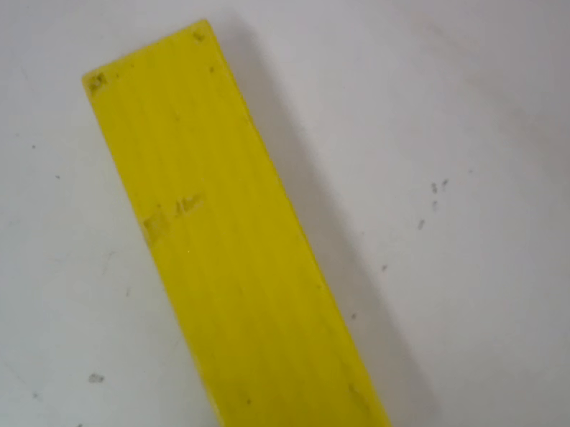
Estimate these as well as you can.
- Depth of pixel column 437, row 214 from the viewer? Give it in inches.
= 4.1
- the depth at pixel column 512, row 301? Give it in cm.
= 10.2
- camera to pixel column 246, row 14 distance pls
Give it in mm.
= 115
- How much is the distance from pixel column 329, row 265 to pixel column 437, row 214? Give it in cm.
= 2.6
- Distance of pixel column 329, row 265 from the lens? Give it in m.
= 0.103
